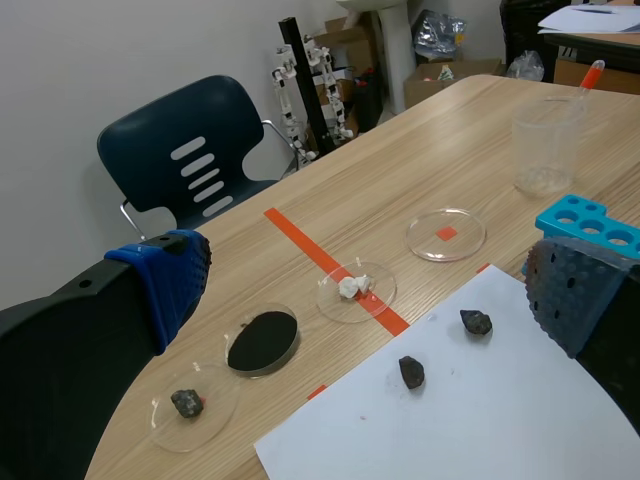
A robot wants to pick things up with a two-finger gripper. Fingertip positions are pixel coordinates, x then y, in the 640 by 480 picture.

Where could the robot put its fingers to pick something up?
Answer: [[390, 378], [436, 373]]

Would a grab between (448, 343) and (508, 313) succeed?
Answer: Yes

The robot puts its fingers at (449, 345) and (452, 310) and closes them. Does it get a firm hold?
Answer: No

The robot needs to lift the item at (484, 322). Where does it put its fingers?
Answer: [[473, 307], [478, 349]]

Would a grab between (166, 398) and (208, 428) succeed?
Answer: Yes

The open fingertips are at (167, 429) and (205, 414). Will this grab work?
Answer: No

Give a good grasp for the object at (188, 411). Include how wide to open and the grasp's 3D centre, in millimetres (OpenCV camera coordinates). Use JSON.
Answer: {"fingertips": [[174, 425], [209, 389]], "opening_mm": 44, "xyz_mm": [-129, 157, 384]}

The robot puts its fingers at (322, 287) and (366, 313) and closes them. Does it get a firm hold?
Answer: No

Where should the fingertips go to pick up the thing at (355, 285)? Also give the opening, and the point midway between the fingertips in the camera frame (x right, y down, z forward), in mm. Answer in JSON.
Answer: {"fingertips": [[337, 309], [369, 270]], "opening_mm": 65, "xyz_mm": [34, 47, 448]}

